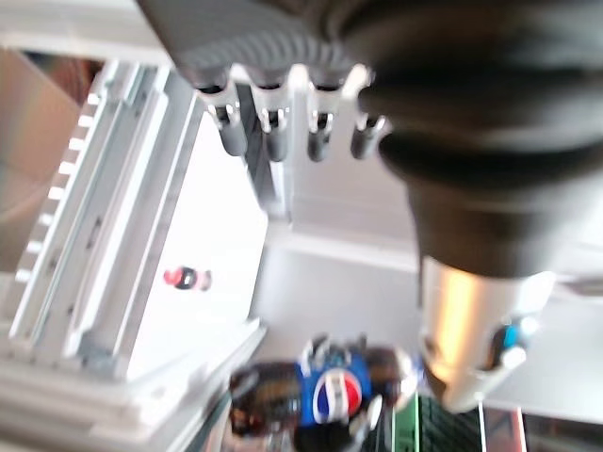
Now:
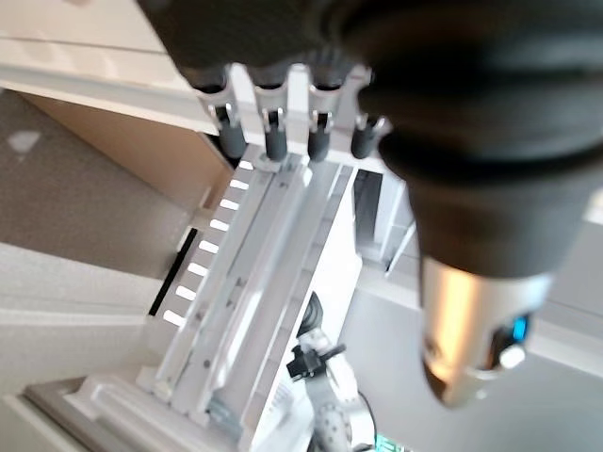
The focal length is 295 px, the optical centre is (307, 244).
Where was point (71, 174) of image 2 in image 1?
out of view
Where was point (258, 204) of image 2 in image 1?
[108, 138]
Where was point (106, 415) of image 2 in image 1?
out of view
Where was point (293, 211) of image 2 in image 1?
[150, 141]
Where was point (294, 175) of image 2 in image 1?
[147, 102]
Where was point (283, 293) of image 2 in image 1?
[148, 224]
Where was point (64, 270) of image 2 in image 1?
out of view
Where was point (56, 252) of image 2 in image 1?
out of view
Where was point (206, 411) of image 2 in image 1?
[78, 355]
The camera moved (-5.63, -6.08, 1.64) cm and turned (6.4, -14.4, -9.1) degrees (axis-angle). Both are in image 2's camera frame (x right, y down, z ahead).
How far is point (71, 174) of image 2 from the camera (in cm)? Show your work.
Match in image 1: out of view, so can't triangulate
Estimated depth ≈ 84.5 cm
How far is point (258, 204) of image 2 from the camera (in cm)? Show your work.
Match in image 1: (108, 138)
Lens distortion: small
Without the rotation = (108, 138) rotated by (-6.4, 14.4, 9.1) degrees = (220, 163)
Shift in y = 163 − 204 = -41 px
Pixels from centre = 163 − 244 = -81 px
Depth = (focal length × move down − pixels from centre × move ahead) / shift = (295 × (-6.08) − (-81) × 1.64) / (-41) = (-1793.6 − (-132.84)) / (-41) = -1660.76 / (-41) = 40.5 cm
